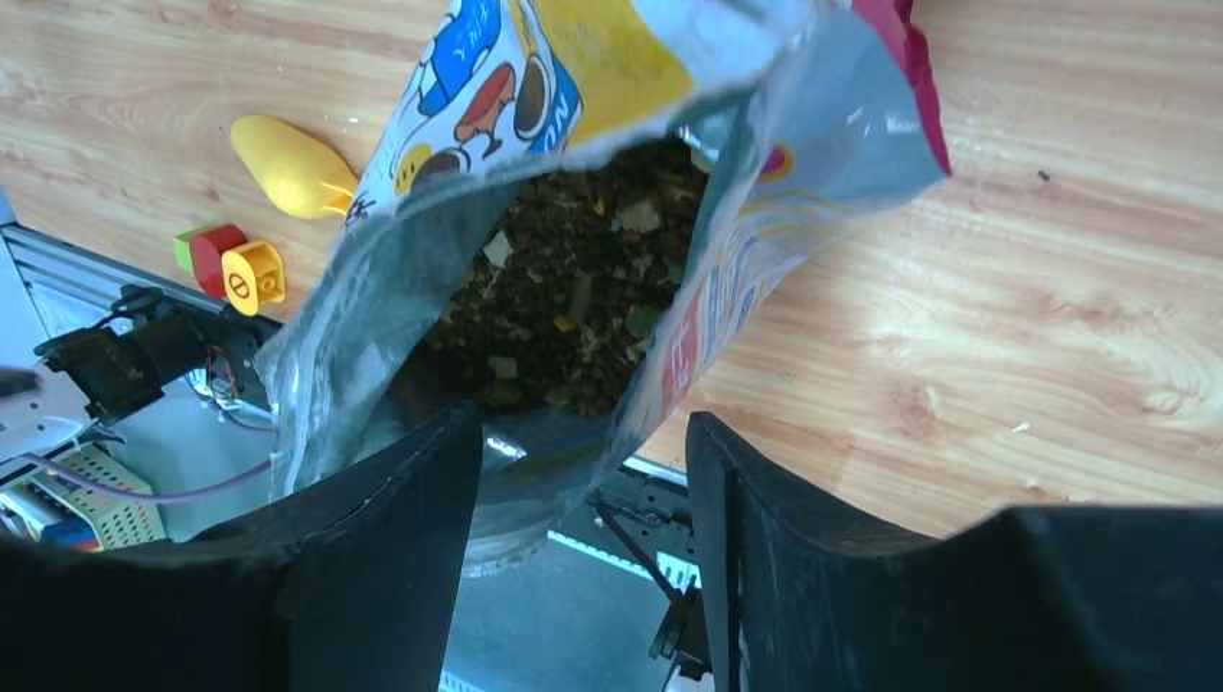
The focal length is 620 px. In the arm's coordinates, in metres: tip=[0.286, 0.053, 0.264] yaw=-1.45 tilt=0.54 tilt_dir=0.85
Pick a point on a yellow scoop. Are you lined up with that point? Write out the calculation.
Yellow scoop: pixel (303, 176)
Where the gripper would land: (762, 183)
Gap right in the image ≈ -0.327 m
Gap up in the image ≈ -0.013 m
Image right, in the arm's axes = (cos(yaw), sin(yaw)) = (cos(-1.45), sin(-1.45)) = (0.121, -0.993)
Image up, in the arm's axes = (-sin(yaw), cos(yaw)) = (0.993, 0.121)
Move = gap right × image right + gap up × image up = -0.327 × (0.121, -0.993) + (-0.013) × (0.993, 0.121) = (-0.052, 0.323) m
Target = tip + move = (0.286, 0.053) + (-0.052, 0.323) = (0.234, 0.376) m
Length of the move = √((-0.052)² + 0.323²) = 0.327 m
Lined up (within 0.02 m)? 0.327 ≥ 0.02, so no
